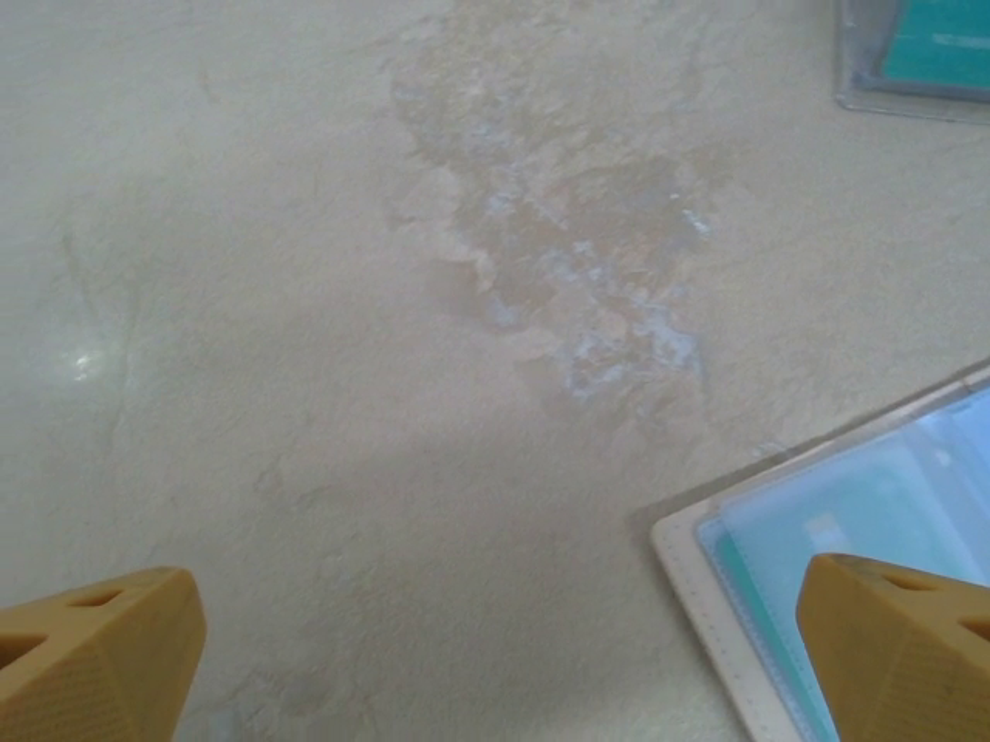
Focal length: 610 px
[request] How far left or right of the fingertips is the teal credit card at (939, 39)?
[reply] Around 14.2 cm to the right.
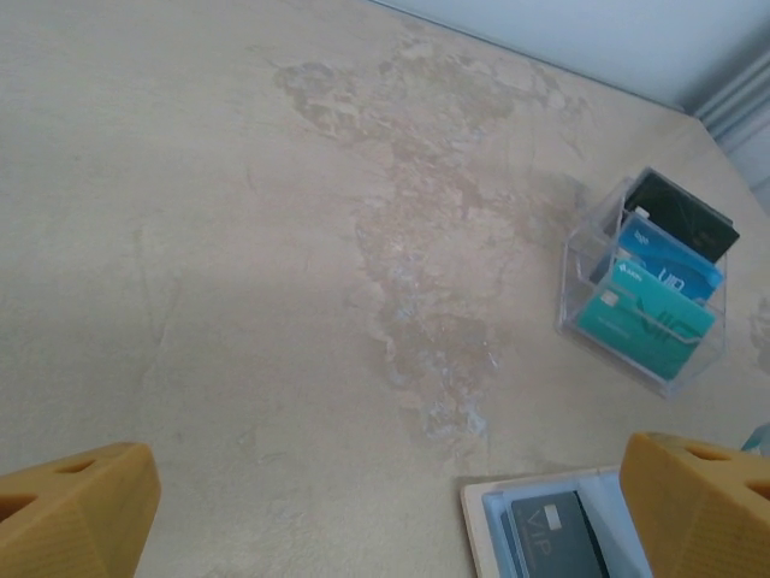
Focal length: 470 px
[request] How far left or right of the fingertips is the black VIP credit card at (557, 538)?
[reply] Around 8.7 cm to the right.
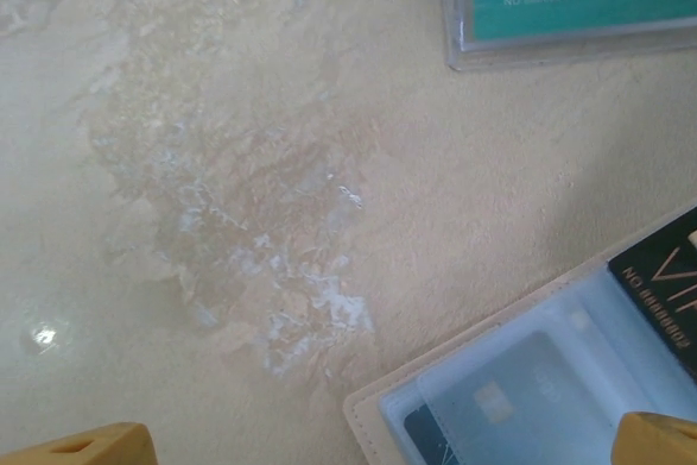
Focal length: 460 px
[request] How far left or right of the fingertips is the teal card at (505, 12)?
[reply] Around 4.8 cm to the right.
